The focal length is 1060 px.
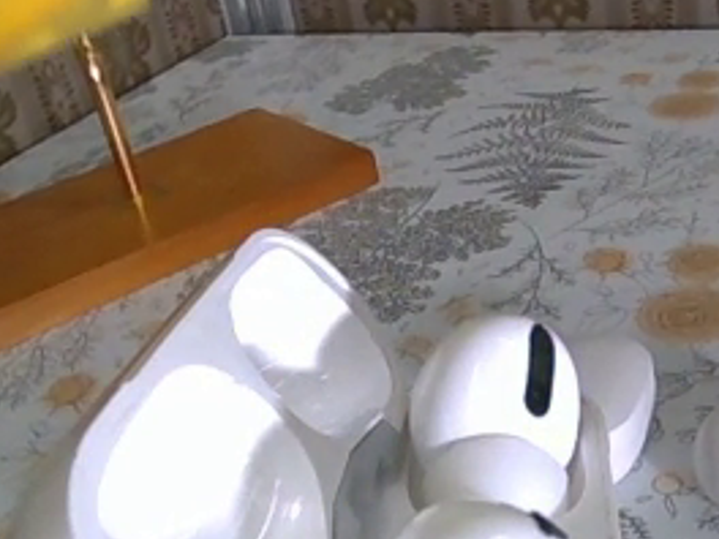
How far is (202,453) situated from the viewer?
6.9 centimetres

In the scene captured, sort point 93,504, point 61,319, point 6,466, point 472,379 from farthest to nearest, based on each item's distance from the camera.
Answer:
point 61,319 → point 6,466 → point 472,379 → point 93,504

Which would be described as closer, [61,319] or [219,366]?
[219,366]

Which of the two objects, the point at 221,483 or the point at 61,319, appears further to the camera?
the point at 61,319

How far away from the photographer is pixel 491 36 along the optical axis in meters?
0.746

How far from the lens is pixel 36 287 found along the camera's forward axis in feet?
1.557

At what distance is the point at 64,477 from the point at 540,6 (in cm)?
77.4

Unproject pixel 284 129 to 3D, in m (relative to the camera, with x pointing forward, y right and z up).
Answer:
(0.597, -0.040, 0.077)

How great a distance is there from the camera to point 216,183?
0.542 metres

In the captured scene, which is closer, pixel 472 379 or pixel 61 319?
pixel 472 379

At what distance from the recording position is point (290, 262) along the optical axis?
0.309ft

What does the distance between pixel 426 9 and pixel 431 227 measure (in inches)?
15.28

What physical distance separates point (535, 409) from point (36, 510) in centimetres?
4.0

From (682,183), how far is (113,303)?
0.266 metres

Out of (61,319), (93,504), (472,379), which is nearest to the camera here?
(93,504)

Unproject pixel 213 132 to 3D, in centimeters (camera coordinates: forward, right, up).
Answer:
(61.2, -8.1, 7.7)

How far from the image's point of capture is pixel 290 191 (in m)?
0.525

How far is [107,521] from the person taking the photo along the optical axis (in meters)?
0.059

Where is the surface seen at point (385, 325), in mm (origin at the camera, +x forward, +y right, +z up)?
(424, 11, -22)

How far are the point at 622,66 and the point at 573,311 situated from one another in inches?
11.24

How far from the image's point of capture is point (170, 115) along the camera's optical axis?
0.711 metres

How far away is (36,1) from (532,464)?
0.262ft

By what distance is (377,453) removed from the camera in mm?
83
